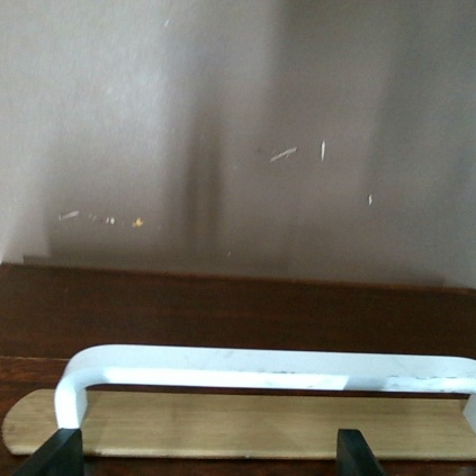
Is the white U-shaped bar handle located at the right of the gripper, in this picture?
Answer:
no
Please tell me how far I should go up or down in the gripper's own frame to center on the white U-shaped bar handle. Use centimeters. Tell me briefly.
Answer:
Target offset 3.4 centimeters up.
